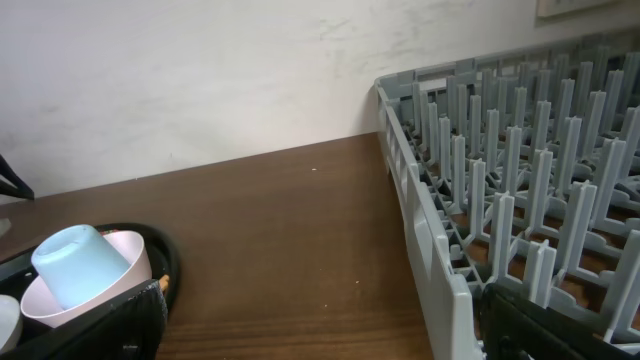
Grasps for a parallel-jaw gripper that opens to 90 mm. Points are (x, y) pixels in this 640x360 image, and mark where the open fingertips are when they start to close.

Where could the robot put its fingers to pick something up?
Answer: [[509, 268], [569, 287]]

